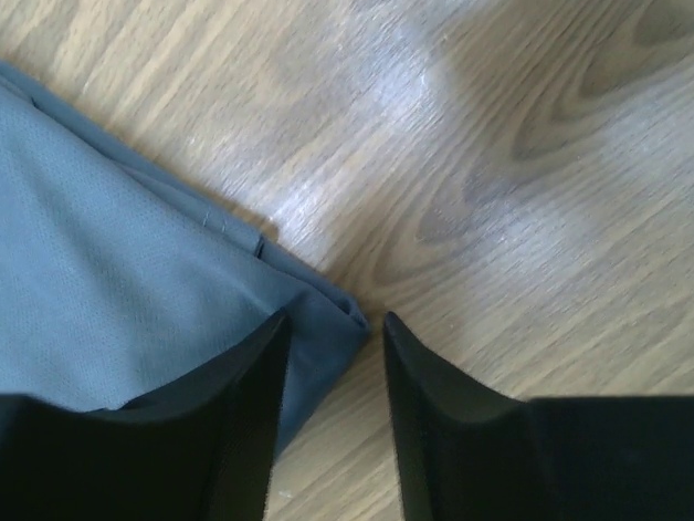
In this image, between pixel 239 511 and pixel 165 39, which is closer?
pixel 239 511

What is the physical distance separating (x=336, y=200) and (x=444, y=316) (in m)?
0.06

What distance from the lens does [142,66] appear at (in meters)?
0.14

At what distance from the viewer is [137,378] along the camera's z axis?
0.494 ft

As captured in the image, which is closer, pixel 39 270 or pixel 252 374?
pixel 252 374

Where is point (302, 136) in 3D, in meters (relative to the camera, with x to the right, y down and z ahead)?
(-0.015, -0.040, 0.142)

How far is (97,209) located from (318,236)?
0.07 metres

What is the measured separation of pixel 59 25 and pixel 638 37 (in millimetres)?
181

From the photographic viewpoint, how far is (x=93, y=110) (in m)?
0.15

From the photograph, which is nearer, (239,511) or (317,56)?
(239,511)

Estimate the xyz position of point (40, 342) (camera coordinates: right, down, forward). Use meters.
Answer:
(-0.108, 0.029, 0.152)

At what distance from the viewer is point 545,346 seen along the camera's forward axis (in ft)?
0.49

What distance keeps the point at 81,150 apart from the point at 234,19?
0.06 meters

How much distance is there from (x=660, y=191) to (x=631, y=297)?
3.5 cm

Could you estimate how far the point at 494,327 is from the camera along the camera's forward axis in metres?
0.15

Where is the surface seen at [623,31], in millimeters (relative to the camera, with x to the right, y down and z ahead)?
(82, -68, 126)

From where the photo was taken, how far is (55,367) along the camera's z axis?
153 millimetres

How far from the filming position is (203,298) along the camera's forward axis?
0.479 feet

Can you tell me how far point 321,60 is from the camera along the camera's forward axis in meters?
0.14

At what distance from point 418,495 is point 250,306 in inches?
3.65

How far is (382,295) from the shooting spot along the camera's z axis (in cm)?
15.0
